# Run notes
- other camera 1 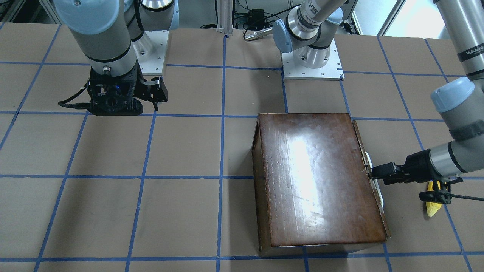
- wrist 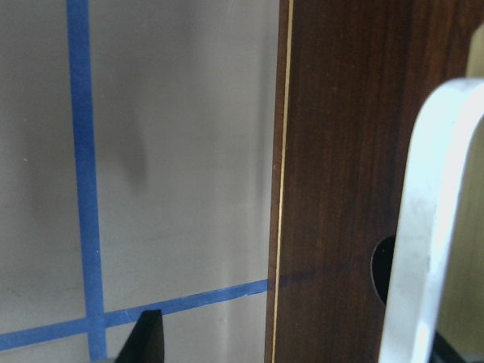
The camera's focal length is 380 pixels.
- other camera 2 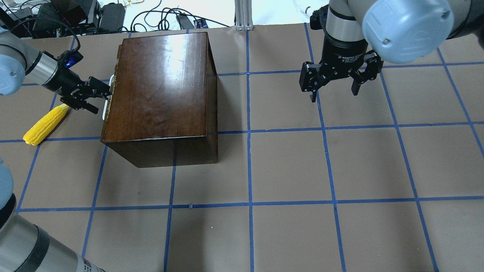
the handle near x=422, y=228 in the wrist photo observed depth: 10.7 cm.
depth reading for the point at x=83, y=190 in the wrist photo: 20.7 cm.
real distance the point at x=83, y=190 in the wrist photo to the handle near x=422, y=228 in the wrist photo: 17.1 cm.
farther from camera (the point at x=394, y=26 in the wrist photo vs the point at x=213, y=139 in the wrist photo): The point at x=213, y=139 in the wrist photo.
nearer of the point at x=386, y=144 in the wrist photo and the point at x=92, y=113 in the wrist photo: The point at x=386, y=144 in the wrist photo.
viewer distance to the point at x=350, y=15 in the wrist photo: 17.9 cm.
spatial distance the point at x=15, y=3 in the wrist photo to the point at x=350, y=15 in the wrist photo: 15.7 cm.
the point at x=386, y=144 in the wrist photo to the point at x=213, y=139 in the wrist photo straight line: 10.8 cm.
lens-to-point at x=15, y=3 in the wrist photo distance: 17.5 cm.
